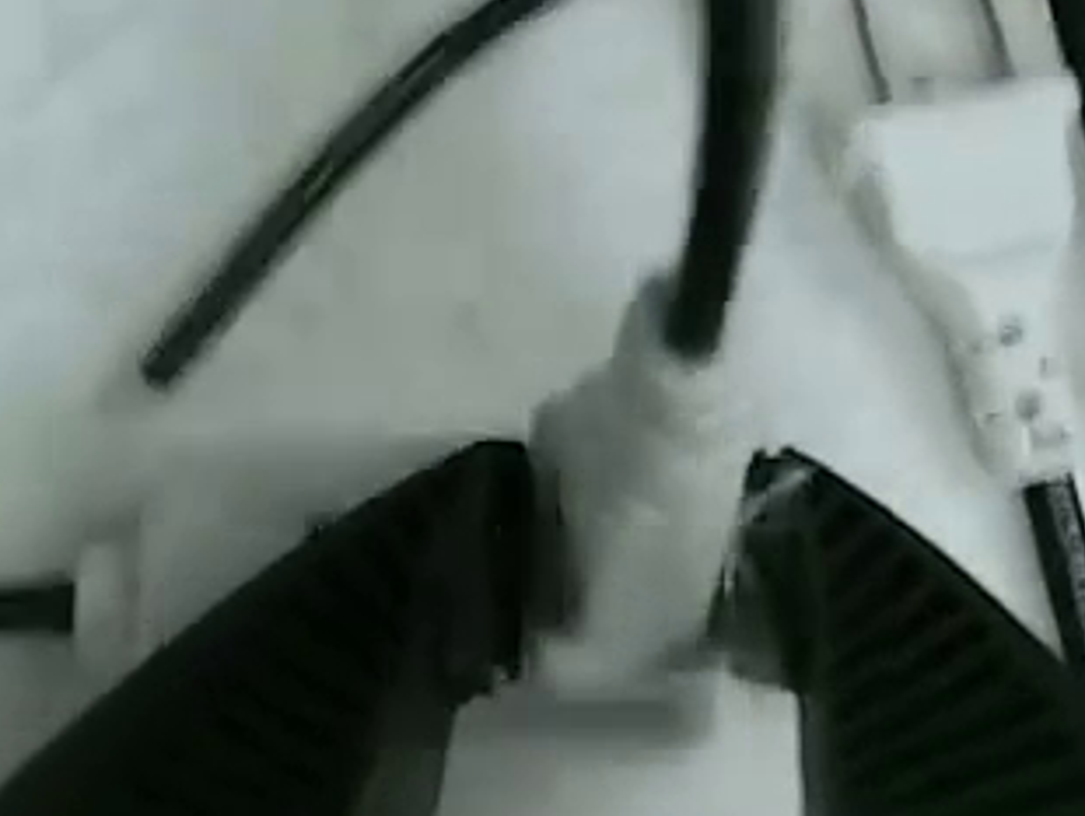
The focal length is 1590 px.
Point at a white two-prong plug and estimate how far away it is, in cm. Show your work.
Location: (957, 180)
Opposite edges: (868, 225), (1067, 228)
Size in the image = √((1067 − 868)² + (228 − 225)²) = 199 px
True size ≈ 1.8 cm
Distance from the camera = focal length × true size / size in the image = 1590 × 1.8 / 199 = 14.4 cm
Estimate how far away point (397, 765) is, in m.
0.103
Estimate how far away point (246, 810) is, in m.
0.092
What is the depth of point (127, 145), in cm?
15.2
